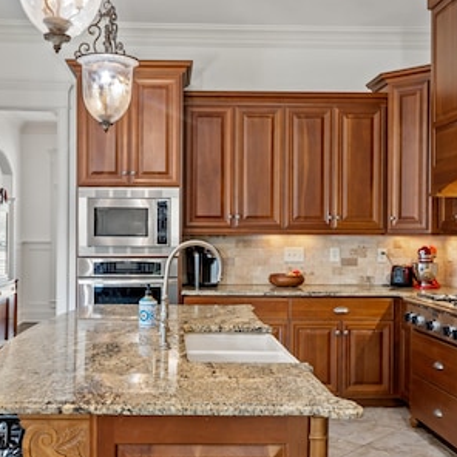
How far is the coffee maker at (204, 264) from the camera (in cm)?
491.0
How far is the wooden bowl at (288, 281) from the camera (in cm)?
479.7
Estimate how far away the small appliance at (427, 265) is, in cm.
477.9
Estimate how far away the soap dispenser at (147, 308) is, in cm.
269.7
